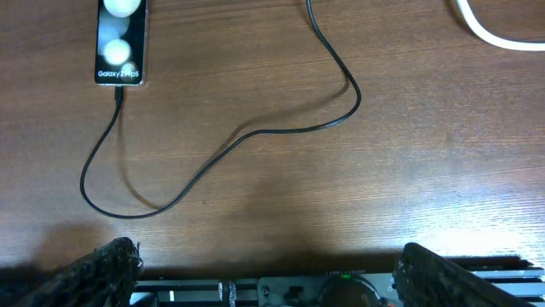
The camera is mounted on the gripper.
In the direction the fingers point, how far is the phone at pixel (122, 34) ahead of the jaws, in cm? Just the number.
32
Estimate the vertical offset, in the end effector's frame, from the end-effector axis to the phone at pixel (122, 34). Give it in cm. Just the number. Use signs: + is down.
-6
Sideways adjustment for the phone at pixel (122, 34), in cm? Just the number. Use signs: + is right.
-20
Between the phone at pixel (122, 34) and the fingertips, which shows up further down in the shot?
the fingertips
